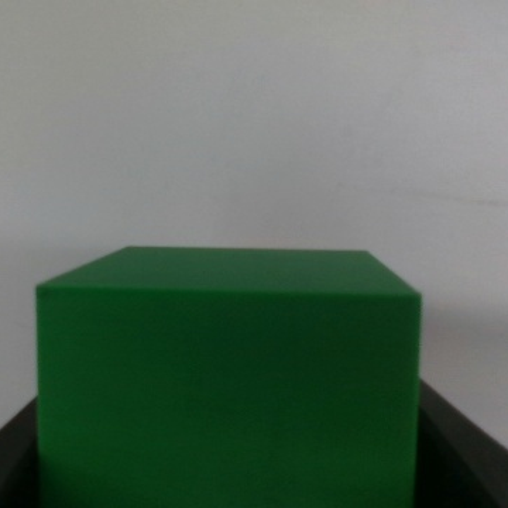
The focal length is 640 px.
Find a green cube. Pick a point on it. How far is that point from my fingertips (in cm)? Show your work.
Where the fingertips would meet: pixel (247, 423), depth ≈ 11.9 cm
Green cube: pixel (229, 354), depth ≈ 9.3 cm
Ahead = object depth - fingertip depth = 9.3 - 11.9 = -2.6 cm
Right of the fingertips ≈ -0.4 cm
Down from the fingertips ≈ -1.7 cm
Straight-line distance = √(ahead² + right² + down²) = √((-2.6)² + (-0.4)² + (-1.7)²) = 3.1 cm
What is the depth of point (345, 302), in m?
0.092
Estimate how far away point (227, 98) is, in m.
0.175
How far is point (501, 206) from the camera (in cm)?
17.1
